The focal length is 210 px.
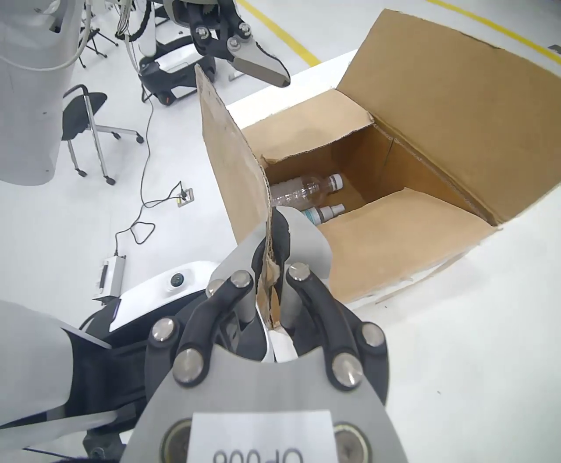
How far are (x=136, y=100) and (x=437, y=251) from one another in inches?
115.98

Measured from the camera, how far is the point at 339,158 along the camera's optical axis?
418 millimetres

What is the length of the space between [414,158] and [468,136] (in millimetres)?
60

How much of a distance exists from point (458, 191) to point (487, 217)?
38 millimetres

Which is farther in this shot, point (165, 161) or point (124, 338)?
point (165, 161)

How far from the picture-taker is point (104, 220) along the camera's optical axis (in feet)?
4.87

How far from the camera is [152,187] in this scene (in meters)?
1.52

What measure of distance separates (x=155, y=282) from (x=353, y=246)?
0.75 meters

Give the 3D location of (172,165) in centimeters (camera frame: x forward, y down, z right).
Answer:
(157.5, -43.4, -74.1)

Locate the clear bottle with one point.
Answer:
[307, 185]

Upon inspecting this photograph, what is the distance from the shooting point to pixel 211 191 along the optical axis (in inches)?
53.60

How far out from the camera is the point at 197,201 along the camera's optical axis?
1.35 metres

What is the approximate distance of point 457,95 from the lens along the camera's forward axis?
0.671 ft

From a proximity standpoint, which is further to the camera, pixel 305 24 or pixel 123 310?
pixel 305 24

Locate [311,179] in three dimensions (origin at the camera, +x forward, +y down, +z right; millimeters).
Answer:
(414, -87, 79)

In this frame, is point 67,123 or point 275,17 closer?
point 67,123

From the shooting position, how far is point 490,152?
7.26 inches

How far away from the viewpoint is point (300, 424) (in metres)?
0.05
